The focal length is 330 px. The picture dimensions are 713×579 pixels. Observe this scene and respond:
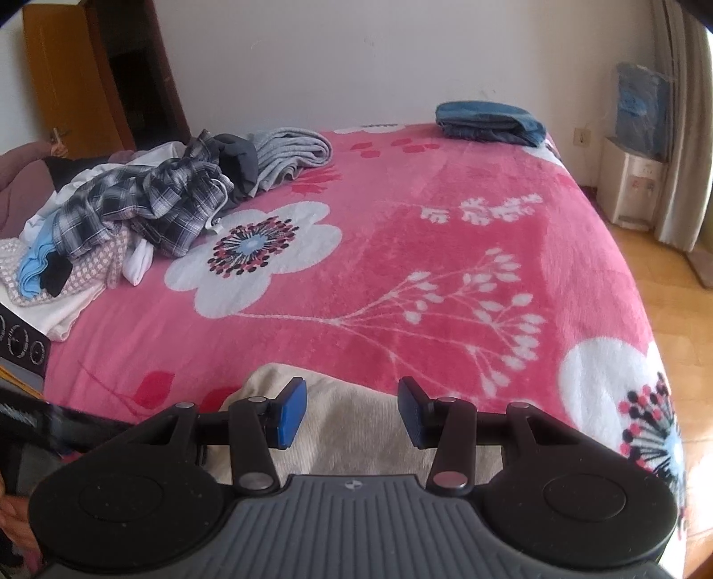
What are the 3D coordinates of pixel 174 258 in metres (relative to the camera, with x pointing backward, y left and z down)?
(-0.443, 0.267, -0.073)

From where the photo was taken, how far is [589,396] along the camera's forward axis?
7.51 inches

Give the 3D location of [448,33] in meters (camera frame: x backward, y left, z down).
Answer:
(-0.998, -0.393, -1.143)

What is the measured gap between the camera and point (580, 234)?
0.32 metres

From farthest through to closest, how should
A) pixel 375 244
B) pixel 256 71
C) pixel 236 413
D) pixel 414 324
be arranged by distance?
pixel 256 71 > pixel 375 244 > pixel 414 324 > pixel 236 413

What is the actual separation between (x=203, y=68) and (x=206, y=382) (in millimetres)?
1844

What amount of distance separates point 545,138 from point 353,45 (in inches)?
42.08

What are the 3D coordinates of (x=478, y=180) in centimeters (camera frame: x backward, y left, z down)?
(-45.4, -18.7, -19.2)

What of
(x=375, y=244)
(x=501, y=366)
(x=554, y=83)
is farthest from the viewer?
(x=554, y=83)

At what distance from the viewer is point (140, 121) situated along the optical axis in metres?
1.73

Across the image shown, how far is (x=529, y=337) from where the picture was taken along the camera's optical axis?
0.787ft

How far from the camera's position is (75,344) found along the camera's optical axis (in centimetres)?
33.9

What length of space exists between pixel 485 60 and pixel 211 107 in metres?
1.42

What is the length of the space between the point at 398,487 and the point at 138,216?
484mm

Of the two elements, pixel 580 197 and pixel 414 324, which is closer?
pixel 414 324

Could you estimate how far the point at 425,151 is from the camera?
583 mm

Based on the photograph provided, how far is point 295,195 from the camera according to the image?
53.4 cm

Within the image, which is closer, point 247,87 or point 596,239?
point 596,239

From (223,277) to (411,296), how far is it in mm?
232

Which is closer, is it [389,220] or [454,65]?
[389,220]

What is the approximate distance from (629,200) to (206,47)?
2160mm

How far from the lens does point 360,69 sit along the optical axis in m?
1.22

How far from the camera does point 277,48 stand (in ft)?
3.95
